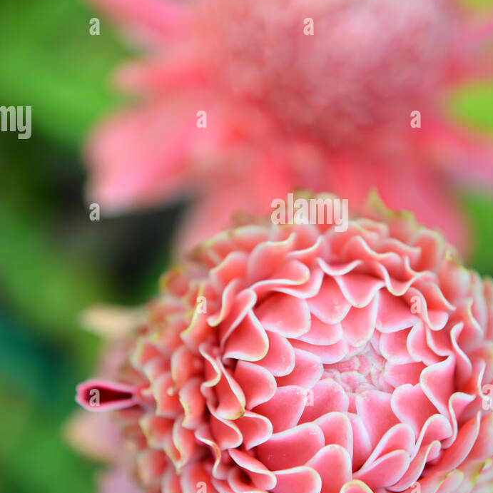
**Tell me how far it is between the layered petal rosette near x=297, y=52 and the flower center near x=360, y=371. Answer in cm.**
It comes to 12.0 cm.

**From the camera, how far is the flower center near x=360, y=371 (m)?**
Somewhere near 0.266 m.

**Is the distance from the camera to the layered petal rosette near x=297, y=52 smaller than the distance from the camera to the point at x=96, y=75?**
yes

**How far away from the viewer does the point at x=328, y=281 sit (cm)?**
That's 27.3 cm.

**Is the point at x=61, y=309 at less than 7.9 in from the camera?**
no

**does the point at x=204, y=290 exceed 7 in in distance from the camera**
yes

